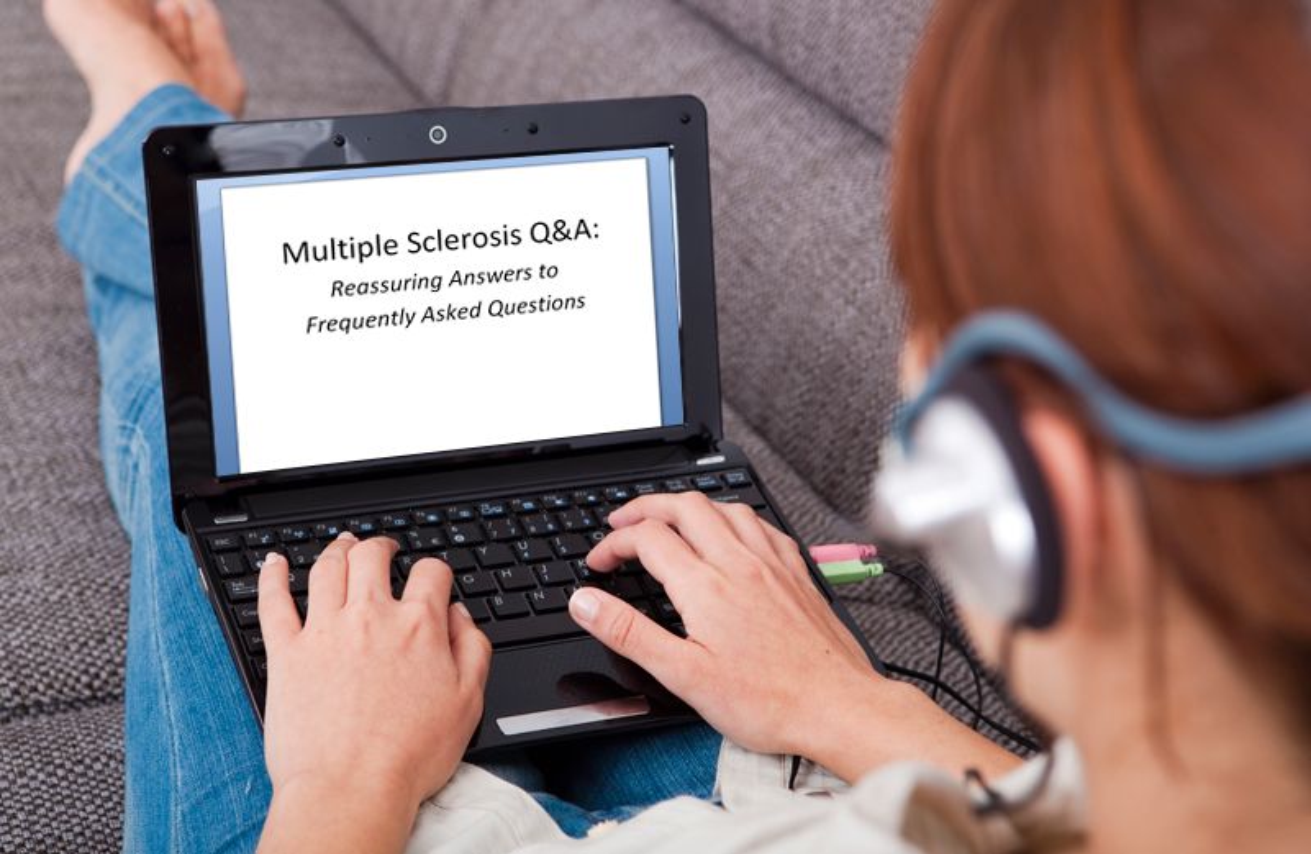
1. In this picture, how far from the camera is the headphone ear cup at (1026, 484)?
26.2 inches
2. Distance, the blue jeans at (176, 617) to the keyboard key at (531, 628)?
6.4 inches
3. What's the range from the camera to the black laptop at (444, 367)?
42.1 inches
